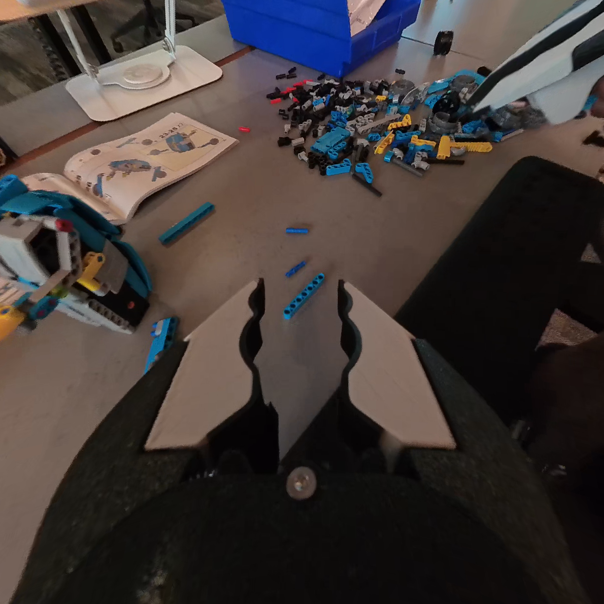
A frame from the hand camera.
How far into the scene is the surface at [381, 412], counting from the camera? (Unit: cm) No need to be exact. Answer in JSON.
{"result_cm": 7}
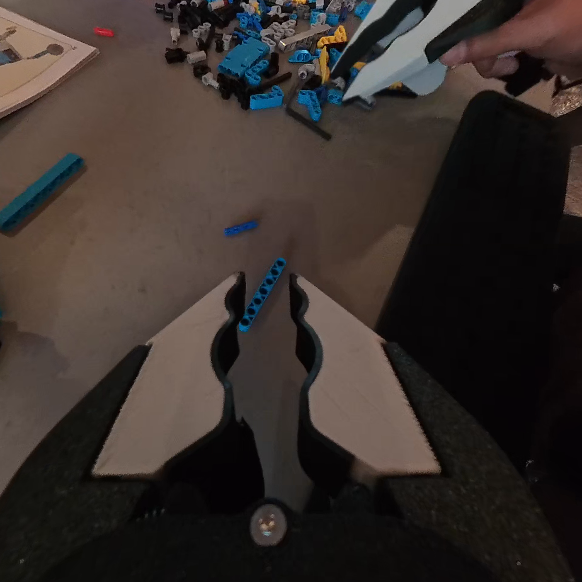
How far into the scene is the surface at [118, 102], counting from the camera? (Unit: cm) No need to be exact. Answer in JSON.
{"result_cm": 27}
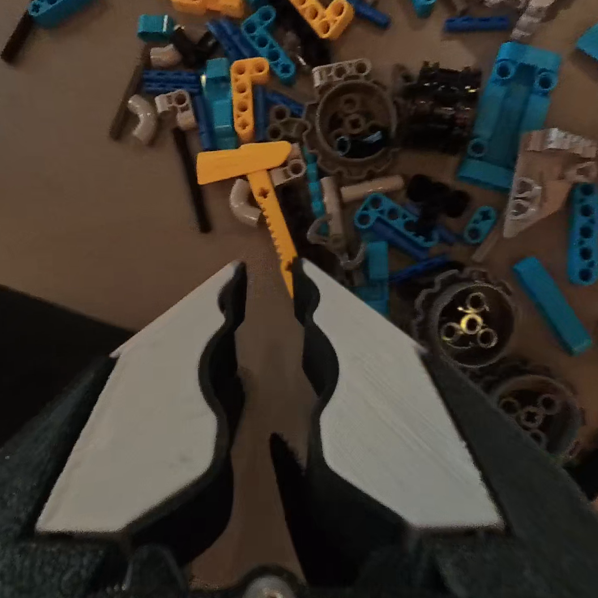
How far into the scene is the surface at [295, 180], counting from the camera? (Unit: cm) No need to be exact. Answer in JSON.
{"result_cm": 19}
